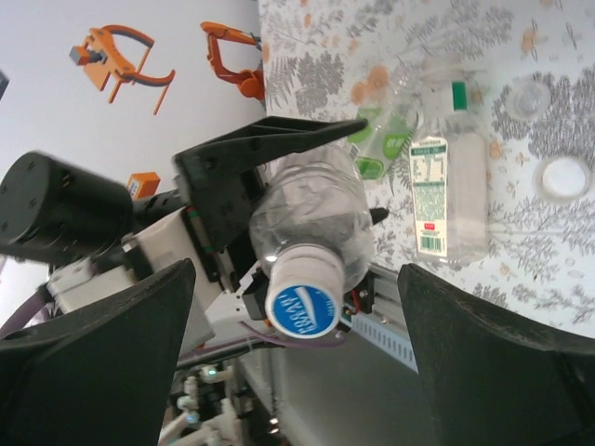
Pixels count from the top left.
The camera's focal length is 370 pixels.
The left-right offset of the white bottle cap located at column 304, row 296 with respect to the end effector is 0.004 m right.
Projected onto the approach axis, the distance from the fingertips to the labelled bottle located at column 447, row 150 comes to 0.190 m.
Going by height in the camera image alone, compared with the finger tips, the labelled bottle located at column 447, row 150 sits higher.
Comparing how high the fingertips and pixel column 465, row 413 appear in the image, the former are higher.
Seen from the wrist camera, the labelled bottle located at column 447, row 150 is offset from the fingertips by 0.140 m right.
